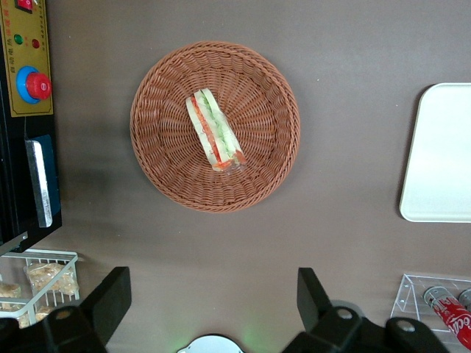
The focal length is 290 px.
**Question:** Suppose the left side of the image were blacked out. Would the part of the basket at column 157, row 158 be hidden?
**Answer:** yes

**Question:** Which side of the image is free of the basket at column 157, row 158, left or right?
**Answer:** right

